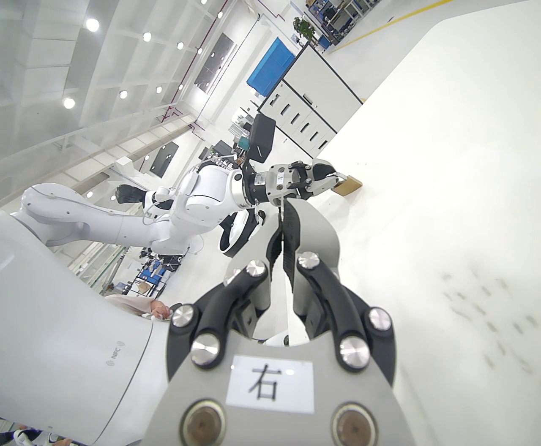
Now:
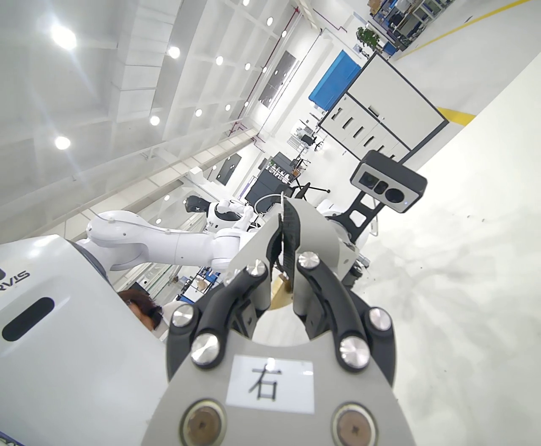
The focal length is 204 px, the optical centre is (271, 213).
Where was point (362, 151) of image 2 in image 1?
[299, 137]
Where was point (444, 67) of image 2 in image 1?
[365, 62]
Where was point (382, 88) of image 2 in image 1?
[313, 78]
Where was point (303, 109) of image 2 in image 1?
[243, 96]
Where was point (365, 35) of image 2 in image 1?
[302, 26]
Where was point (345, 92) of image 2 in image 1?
[282, 79]
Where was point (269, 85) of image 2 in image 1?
[205, 68]
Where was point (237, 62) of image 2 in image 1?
[168, 40]
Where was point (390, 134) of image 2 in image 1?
[323, 121]
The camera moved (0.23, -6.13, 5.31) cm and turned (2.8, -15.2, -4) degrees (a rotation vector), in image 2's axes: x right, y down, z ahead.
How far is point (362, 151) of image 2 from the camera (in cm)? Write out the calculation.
Same point in image 1: (299, 137)
Lens distortion: small
Corrected for the turn = (299, 137) rotated by (-2.8, 15.2, 4) degrees = (362, 147)
Parallax in y = 147 − 151 = -4 px, too small to triangulate
Depth ≈ 195.7 cm
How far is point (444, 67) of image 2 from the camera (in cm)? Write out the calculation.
Same point in image 1: (365, 62)
Lens distortion: too large to triangulate
Depth ≈ 243.3 cm
